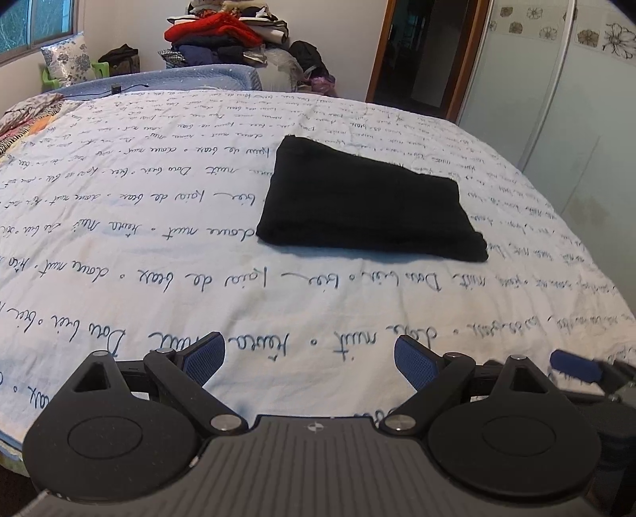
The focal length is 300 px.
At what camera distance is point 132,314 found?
19.5cm

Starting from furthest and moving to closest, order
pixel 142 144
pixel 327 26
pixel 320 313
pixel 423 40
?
pixel 423 40 > pixel 327 26 > pixel 142 144 > pixel 320 313

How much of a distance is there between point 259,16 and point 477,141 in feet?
6.098

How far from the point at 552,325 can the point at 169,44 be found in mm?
3083

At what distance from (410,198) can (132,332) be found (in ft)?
1.052

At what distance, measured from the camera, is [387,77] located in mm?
3154

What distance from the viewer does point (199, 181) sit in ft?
1.126

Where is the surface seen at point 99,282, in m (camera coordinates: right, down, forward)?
(-0.189, 0.013, 0.211)

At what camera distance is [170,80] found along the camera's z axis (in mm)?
1008

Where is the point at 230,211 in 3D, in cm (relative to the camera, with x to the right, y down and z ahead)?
(-9.1, -6.1, 30.9)

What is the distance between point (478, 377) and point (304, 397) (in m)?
0.117

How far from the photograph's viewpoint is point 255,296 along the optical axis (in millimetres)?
229

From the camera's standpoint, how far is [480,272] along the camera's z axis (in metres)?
0.293

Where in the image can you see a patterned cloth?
(26, 126)

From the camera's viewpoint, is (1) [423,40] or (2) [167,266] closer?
(2) [167,266]

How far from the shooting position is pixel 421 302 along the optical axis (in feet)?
0.813

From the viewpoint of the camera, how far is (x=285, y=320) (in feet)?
0.704

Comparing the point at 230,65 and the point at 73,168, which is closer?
the point at 73,168

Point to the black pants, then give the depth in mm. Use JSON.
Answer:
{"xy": [370, 203], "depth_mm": 314}
